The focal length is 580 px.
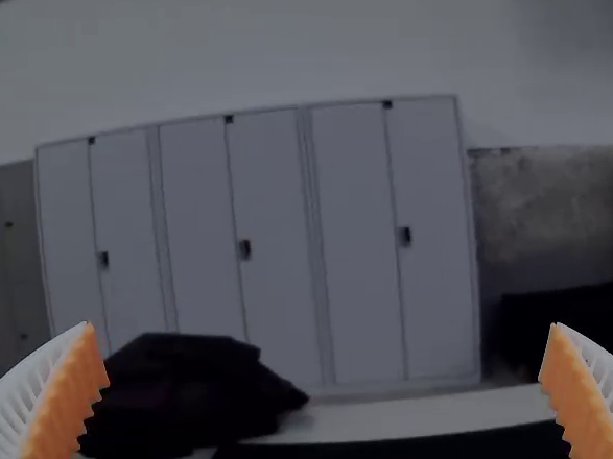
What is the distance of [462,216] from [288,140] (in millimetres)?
1174

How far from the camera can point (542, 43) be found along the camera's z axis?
12.754 feet

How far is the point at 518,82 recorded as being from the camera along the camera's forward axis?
3906 millimetres

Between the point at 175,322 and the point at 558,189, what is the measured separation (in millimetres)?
2903

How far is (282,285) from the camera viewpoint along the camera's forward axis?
11.792 ft

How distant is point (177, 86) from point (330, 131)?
119.8 centimetres

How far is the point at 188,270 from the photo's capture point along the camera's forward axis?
3.642 meters

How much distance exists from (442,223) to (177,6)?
2462 mm

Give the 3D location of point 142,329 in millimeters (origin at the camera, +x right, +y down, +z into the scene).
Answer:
(-1111, 665, 3697)

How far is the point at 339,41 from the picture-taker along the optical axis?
387.1cm

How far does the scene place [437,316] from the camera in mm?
3519

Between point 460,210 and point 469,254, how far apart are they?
28.0 centimetres

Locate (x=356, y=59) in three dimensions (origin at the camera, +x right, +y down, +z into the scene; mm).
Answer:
(344, -1194, 3880)

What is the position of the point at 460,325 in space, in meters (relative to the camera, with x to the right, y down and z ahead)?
(0.970, 0.610, 3.509)

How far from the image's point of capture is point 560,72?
3.888 meters

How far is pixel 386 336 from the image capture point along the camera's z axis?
139.96 inches

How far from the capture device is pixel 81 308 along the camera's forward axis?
372.7 centimetres

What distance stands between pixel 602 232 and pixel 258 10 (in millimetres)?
3068
